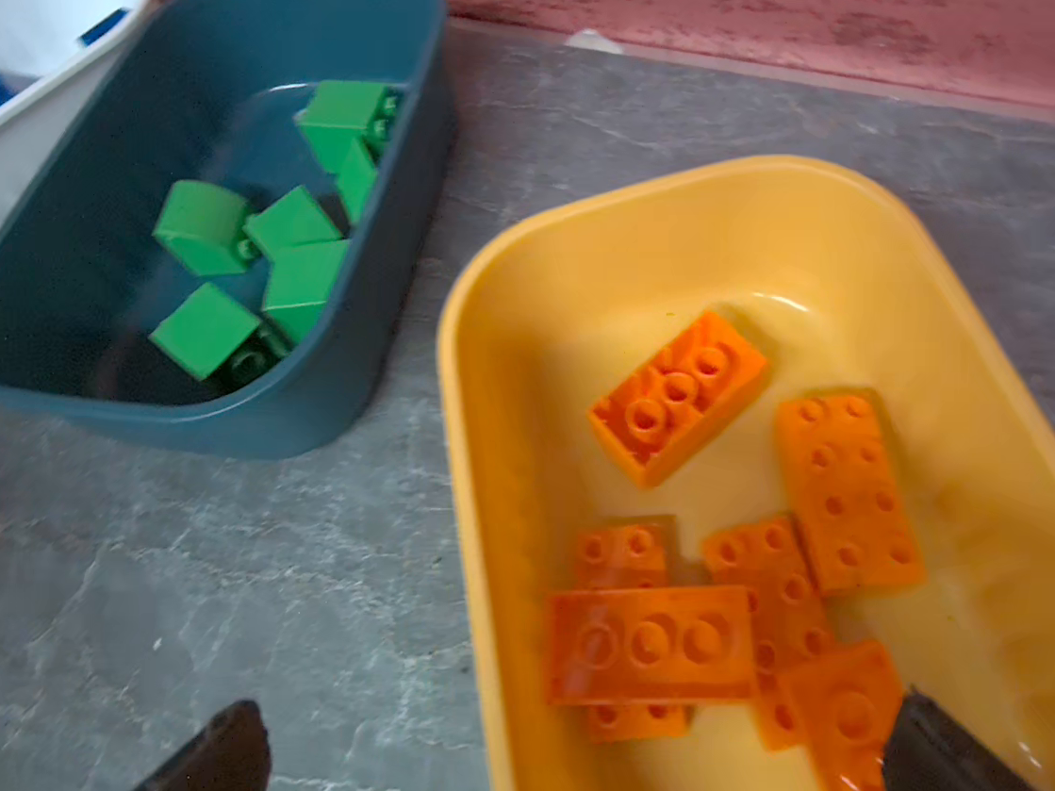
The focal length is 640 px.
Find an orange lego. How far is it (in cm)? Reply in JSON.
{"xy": [845, 691], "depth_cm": 18.5}
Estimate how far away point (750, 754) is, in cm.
20.2
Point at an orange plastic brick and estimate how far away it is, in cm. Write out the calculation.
Pixel: (682, 397)
Edges: (648, 360), (713, 437)
Span in the image = sqrt((713 - 648)^2 + (437 - 360)^2) = 101 px
Actual span: about 3.6 cm
Depth = focal length * actual span / span in the image = 640 * 3.6 / 101 = 22.8 cm
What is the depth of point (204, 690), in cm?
23.5
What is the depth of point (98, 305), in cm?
30.3
